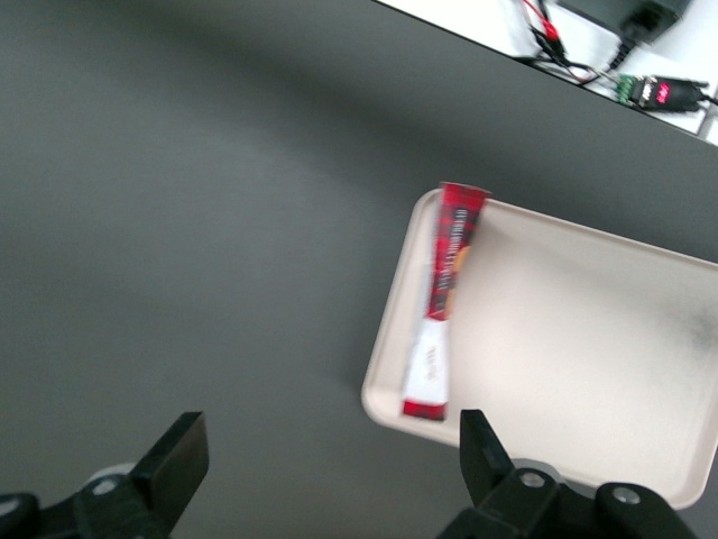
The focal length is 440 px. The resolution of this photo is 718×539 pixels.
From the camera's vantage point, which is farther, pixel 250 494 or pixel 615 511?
pixel 250 494

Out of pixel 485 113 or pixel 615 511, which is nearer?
pixel 615 511

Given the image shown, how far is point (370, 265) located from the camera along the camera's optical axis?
48.3 centimetres

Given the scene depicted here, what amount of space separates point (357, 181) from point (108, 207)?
28.7 centimetres

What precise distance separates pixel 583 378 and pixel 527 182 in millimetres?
223

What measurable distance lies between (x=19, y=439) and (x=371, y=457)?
40.9 centimetres

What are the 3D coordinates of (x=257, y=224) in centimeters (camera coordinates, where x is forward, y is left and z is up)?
(48.8, 11.8, 5.8)

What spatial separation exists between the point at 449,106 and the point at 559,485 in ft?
1.46

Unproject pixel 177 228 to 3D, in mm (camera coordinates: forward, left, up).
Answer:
(492, 210, 53)

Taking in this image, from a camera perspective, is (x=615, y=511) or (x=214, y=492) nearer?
(x=615, y=511)

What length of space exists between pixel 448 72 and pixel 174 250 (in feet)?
1.20

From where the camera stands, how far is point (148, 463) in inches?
4.54

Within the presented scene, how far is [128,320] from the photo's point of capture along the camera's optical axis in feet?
1.63

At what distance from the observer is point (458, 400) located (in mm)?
479

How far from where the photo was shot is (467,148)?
47.7 centimetres

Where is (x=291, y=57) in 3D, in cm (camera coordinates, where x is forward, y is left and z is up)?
(48.5, 8.0, 24.3)

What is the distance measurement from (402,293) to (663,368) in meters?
0.29

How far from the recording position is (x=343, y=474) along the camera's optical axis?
48.7 cm

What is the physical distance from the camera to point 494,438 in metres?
0.12

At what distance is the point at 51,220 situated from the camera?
49.9 centimetres

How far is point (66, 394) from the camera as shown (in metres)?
0.50
